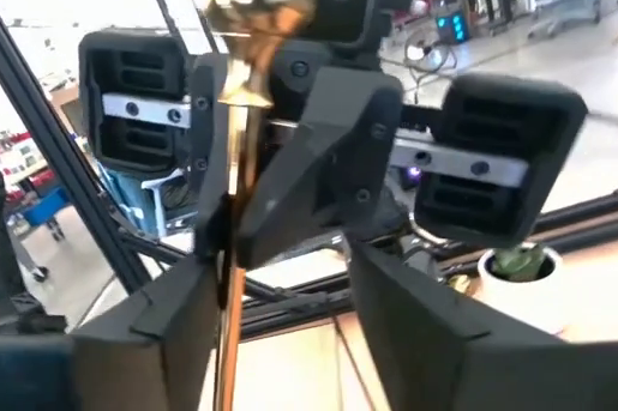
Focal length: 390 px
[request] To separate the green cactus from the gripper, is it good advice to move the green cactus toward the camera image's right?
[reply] yes
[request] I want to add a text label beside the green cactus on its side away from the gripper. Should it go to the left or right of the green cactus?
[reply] right
